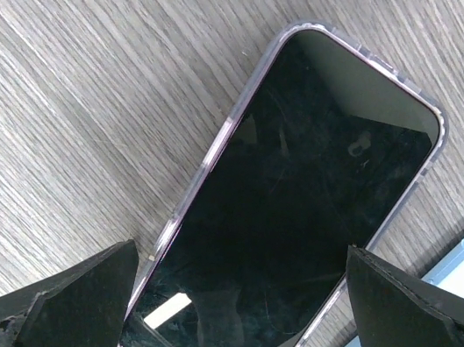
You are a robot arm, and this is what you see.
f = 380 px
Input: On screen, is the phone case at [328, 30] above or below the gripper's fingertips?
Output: The phone case at [328, 30] appears above the gripper's fingertips in the picture.
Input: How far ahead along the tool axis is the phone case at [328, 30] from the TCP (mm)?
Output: About 48 millimetres along the axis.
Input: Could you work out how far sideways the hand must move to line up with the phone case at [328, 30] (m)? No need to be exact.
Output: Maybe 0.03 metres to the right.
